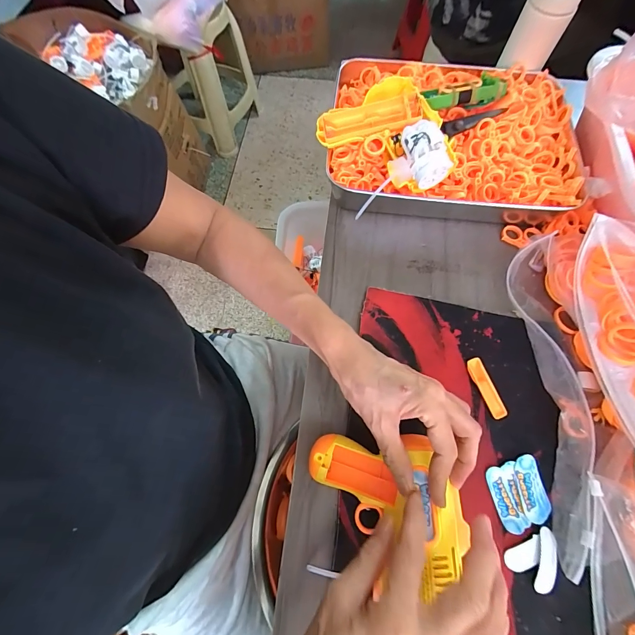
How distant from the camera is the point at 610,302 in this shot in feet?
1.09

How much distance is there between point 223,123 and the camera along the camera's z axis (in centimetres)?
128.2

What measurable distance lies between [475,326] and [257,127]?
1498 mm

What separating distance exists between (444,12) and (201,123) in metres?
0.91

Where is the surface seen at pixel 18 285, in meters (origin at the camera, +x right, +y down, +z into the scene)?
(-0.139, -0.015, 0.151)

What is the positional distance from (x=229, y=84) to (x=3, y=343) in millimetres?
1763

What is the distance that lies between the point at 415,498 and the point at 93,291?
25.9 centimetres

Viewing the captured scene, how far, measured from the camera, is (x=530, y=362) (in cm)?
35.7

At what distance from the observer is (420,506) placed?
0.24m

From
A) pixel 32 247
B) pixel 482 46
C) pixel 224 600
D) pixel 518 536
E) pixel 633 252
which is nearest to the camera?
pixel 32 247

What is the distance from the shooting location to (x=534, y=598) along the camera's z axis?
277 millimetres

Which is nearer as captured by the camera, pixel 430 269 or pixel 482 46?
pixel 430 269

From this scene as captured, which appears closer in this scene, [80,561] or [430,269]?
[80,561]

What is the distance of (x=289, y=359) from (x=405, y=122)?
351 mm

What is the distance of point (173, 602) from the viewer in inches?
13.94

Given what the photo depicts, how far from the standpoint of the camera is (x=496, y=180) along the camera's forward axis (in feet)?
1.32

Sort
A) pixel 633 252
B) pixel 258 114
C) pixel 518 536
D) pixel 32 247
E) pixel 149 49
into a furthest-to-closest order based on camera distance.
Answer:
pixel 258 114 > pixel 149 49 > pixel 633 252 > pixel 518 536 > pixel 32 247

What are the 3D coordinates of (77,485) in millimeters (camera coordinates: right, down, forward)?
(-126, 88, 171)

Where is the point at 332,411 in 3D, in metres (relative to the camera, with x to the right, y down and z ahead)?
(0.016, 0.097, 0.334)

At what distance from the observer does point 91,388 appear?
17.1 cm

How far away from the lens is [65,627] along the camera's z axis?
16.6 cm

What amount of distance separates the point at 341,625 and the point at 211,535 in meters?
0.22

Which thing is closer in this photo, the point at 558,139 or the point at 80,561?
the point at 80,561
